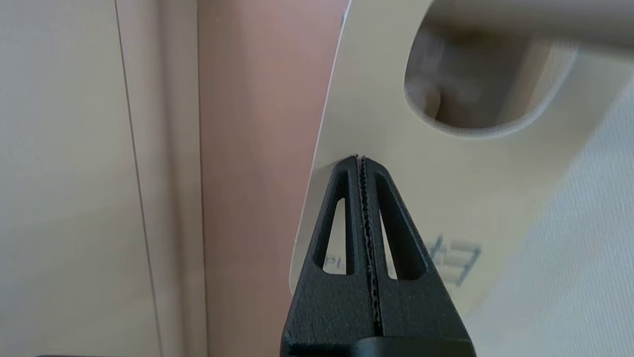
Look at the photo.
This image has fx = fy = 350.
Q1. How far is the spot at x=135, y=163 from me, looking through this camera?
A1. 0.456 m

Q2. What is the distance between the camera and the spot at x=311, y=122?
A2. 0.351 m

Q3. Depth to the spot at x=283, y=54, please.
A3. 0.353 m

Q4. Relative to the camera, is the spot at x=271, y=71 nearer than the spot at x=126, y=346?
A4. yes

